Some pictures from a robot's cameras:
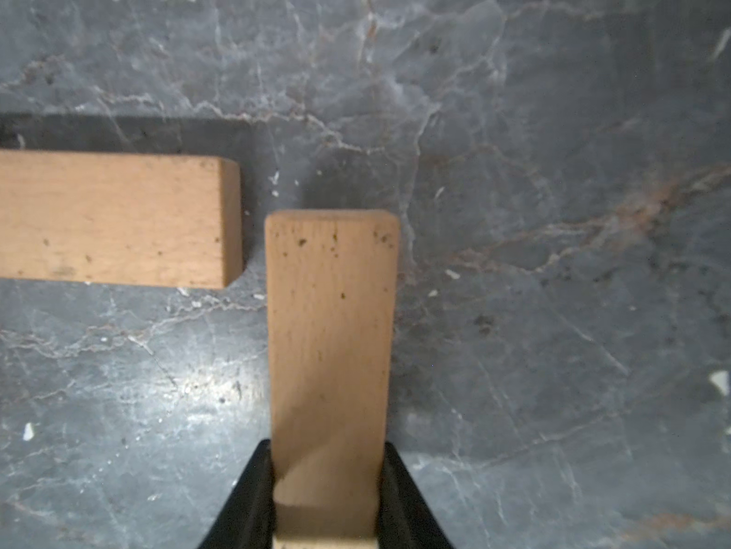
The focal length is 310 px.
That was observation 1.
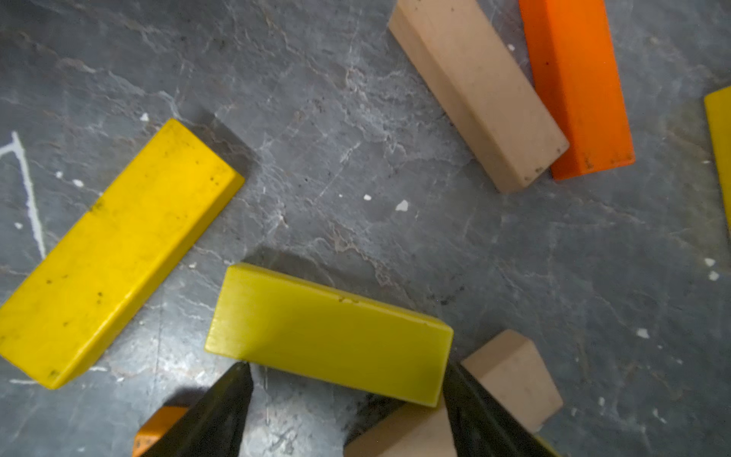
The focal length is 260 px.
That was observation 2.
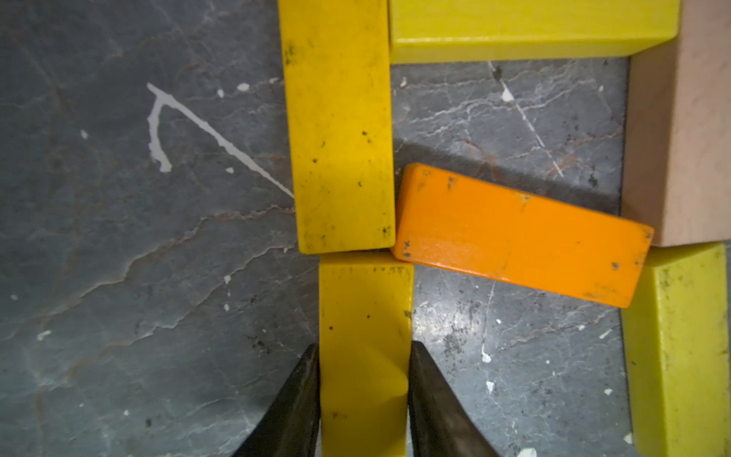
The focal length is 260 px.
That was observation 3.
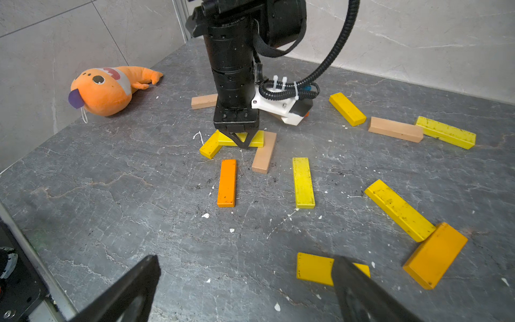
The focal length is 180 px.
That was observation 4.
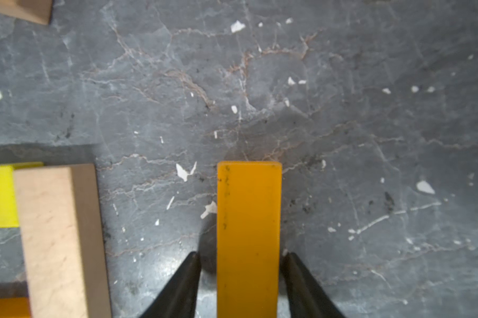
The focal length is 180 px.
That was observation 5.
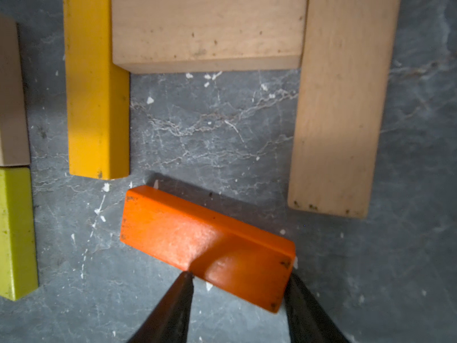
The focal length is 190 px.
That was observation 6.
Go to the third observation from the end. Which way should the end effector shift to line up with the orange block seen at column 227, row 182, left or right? left
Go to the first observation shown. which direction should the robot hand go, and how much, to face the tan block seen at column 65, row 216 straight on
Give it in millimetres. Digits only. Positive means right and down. -67, -66
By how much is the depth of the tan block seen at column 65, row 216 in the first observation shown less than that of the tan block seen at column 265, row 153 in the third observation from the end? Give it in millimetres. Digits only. 276
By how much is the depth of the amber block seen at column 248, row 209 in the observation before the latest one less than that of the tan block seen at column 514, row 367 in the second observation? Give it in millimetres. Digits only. 23
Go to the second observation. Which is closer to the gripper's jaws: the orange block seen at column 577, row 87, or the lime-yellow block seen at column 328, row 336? lime-yellow block
